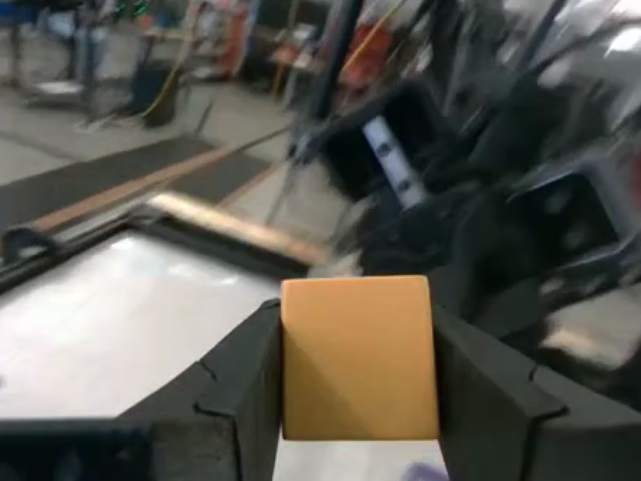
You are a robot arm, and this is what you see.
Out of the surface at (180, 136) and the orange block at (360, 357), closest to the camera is the orange block at (360, 357).
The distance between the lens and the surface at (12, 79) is 4.21 m.
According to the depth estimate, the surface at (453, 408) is 0.09 m from the camera.
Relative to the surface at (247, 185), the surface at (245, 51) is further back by 1.68 m.
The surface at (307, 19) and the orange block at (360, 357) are 5.55 m apart.
